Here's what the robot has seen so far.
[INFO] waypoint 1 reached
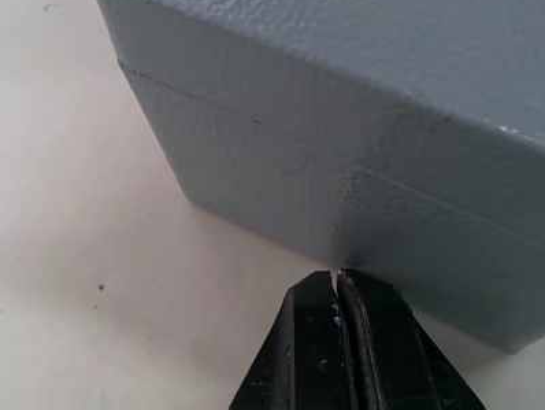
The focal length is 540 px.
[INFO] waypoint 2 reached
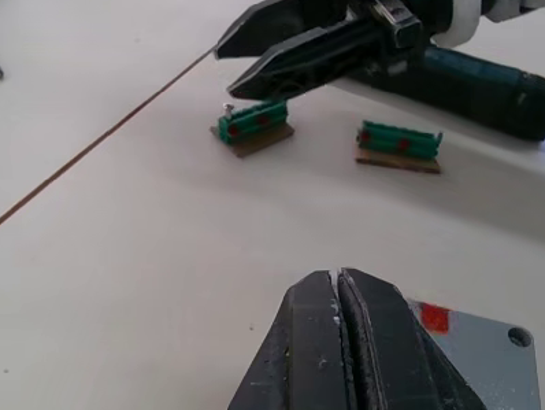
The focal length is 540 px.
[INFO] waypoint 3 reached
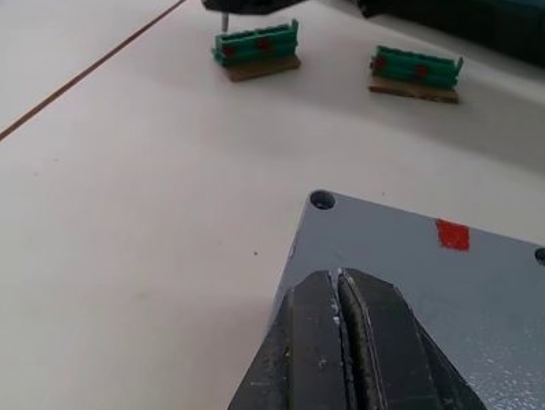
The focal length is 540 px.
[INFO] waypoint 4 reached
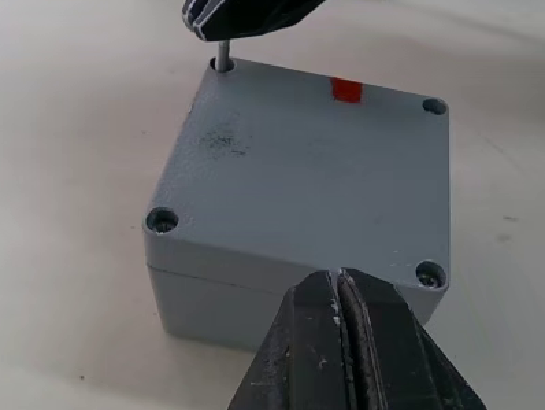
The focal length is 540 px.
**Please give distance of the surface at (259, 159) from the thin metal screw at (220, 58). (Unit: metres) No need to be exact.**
0.04

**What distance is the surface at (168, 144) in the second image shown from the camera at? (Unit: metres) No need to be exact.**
0.31

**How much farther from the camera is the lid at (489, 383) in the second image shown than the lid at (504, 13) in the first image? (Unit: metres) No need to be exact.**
0.10

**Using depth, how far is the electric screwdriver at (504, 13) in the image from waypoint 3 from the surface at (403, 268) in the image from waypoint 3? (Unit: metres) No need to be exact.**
0.24

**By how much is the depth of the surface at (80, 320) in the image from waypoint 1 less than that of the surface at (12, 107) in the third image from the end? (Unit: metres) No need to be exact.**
0.22

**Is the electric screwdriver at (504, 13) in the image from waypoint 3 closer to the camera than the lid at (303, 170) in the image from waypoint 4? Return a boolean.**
False

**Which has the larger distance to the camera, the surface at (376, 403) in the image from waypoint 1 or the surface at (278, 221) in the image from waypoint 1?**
surface at (278, 221) in the image from waypoint 1

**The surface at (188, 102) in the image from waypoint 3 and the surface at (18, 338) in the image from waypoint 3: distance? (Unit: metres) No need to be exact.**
0.14

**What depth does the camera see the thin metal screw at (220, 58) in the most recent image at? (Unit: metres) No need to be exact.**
0.16

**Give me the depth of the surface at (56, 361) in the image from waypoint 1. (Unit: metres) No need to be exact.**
0.10

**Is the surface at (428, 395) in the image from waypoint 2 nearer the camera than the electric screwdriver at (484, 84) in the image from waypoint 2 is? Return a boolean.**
True

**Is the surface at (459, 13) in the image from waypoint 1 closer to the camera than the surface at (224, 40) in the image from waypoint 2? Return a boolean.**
True

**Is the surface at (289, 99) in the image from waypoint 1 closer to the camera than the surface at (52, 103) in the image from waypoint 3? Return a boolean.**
True

